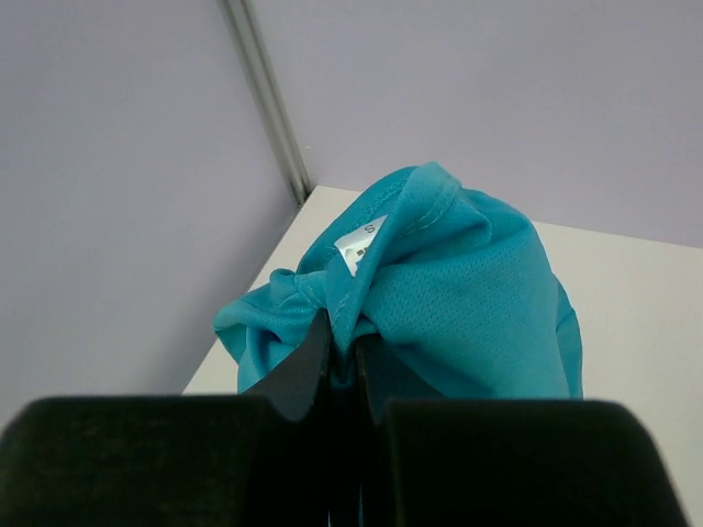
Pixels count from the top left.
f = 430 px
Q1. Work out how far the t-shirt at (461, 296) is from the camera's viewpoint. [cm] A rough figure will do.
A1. 12 cm

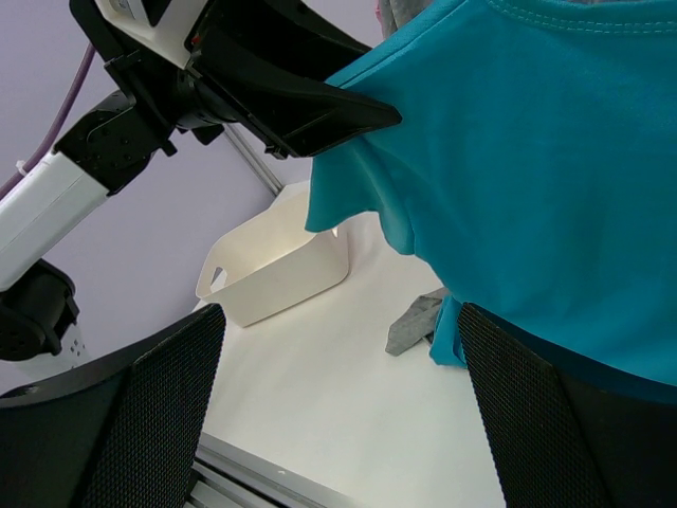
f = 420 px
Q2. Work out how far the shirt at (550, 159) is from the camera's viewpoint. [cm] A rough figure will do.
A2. 25 cm

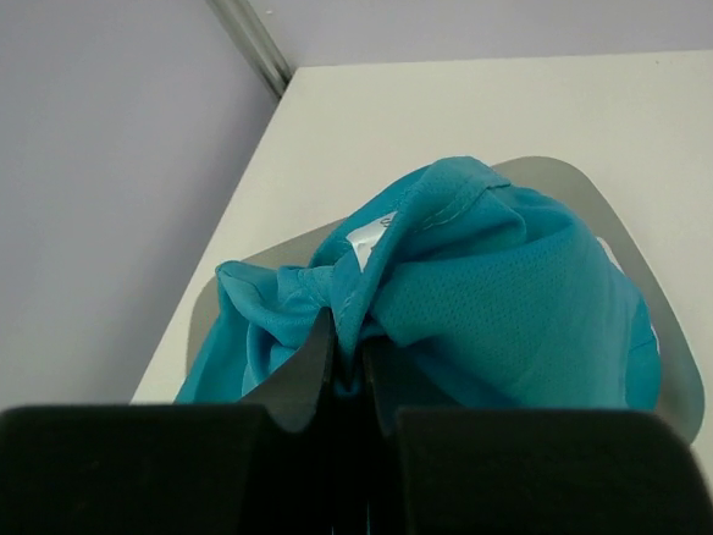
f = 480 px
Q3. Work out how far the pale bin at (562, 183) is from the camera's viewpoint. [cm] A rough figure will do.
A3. 31 cm

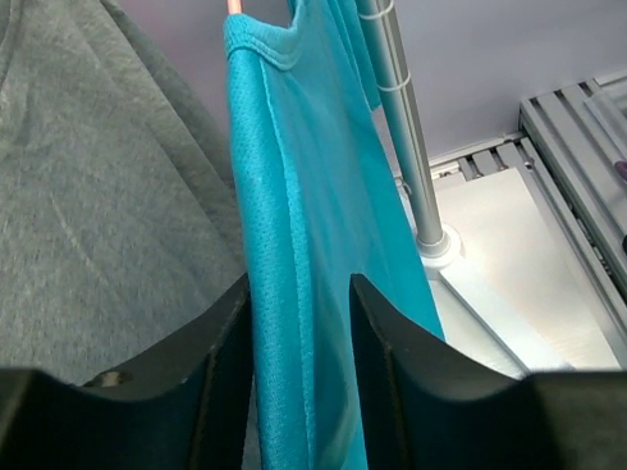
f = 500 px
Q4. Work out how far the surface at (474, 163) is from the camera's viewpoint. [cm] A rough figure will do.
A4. 62 cm

